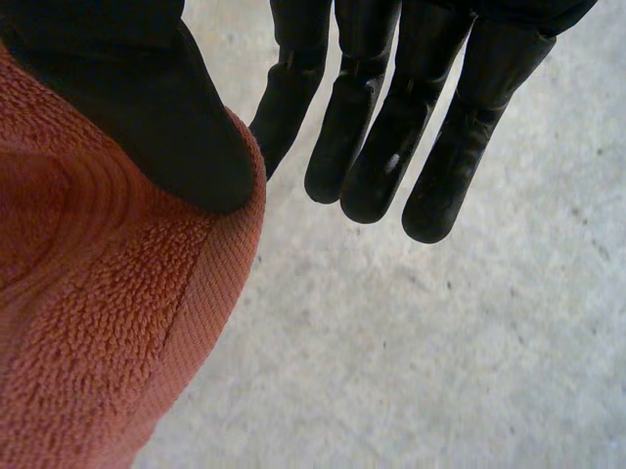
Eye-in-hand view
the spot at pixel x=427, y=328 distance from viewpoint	653 mm
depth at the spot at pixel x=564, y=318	643 mm
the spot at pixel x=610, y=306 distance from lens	642 mm
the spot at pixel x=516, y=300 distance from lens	653 mm
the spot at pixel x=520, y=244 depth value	673 mm
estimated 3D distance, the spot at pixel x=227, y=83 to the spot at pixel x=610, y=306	798 mm
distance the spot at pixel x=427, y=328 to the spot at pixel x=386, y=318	71 mm
